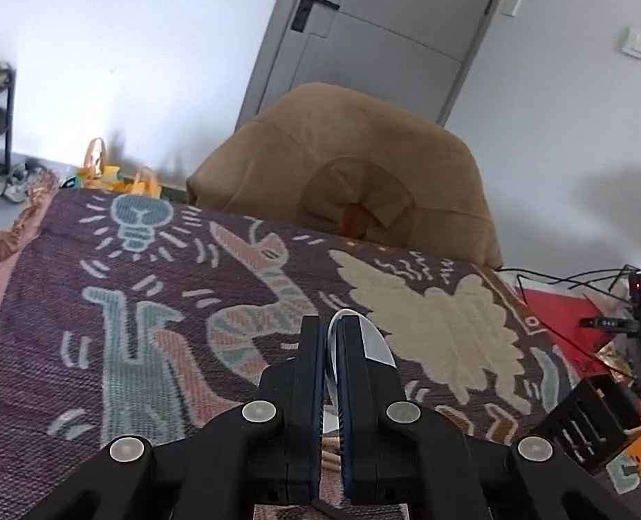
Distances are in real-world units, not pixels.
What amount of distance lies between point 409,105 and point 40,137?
1638 millimetres

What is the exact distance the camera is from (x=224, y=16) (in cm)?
137.9

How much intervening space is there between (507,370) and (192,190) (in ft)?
1.87

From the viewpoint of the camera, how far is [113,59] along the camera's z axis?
1387mm

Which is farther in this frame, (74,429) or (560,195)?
(560,195)

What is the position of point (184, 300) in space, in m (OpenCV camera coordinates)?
(-0.131, 0.040, 0.399)

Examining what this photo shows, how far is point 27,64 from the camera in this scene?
130.0 cm

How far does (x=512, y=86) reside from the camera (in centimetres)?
138.2

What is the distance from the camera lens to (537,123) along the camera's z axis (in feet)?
4.09

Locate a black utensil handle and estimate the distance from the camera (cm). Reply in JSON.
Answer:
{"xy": [346, 516], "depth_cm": 27.3}

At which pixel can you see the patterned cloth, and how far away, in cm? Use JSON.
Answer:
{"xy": [159, 347], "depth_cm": 34.2}

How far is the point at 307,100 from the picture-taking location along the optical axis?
2.341 feet

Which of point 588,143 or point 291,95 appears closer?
point 291,95

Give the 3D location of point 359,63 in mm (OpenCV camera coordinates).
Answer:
(159, -790, 1589)

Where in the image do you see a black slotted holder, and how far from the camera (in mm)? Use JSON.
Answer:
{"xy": [590, 419], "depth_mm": 284}

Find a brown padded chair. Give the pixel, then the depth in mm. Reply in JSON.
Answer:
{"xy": [359, 174], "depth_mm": 749}

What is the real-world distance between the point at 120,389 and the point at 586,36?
1.49 meters

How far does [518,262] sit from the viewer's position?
127.5 cm

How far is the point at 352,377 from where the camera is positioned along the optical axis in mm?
94

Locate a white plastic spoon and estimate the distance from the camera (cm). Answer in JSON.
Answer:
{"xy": [373, 347], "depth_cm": 10.9}

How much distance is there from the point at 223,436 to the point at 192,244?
419 millimetres
